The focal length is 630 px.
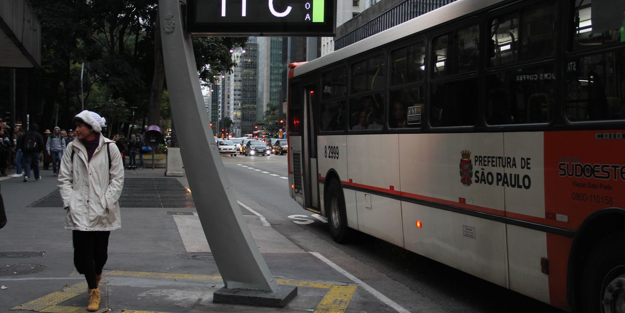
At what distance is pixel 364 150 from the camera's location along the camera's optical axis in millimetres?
9333

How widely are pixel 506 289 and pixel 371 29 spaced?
75.7 feet

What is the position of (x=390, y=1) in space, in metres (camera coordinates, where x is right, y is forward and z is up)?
(4.03, 32.86, 8.01)

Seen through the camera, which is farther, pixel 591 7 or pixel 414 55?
pixel 414 55

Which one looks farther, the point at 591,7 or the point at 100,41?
the point at 100,41

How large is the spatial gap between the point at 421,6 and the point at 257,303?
63.4ft

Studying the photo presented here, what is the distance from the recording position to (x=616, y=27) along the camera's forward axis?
4.64 meters

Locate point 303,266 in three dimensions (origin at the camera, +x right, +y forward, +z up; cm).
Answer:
(-12, 834, -145)

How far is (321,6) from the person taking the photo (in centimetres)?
607

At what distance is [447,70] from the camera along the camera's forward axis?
704 centimetres

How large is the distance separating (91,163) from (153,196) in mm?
11427

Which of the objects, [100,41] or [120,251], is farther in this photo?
[100,41]

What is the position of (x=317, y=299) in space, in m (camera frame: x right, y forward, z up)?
(0.05, 6.38, -1.44)

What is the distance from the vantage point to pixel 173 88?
615 cm

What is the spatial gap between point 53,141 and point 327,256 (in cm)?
1666

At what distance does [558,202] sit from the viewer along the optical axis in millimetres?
5074

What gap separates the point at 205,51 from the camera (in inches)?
1381

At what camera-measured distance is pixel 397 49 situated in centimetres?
835

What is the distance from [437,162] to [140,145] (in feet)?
81.4

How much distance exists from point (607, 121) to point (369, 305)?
2.89 m

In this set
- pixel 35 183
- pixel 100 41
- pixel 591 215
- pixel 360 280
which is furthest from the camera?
pixel 100 41

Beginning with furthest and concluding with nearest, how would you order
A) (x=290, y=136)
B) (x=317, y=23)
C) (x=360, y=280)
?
(x=290, y=136), (x=360, y=280), (x=317, y=23)

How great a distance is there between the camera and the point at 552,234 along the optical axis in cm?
515
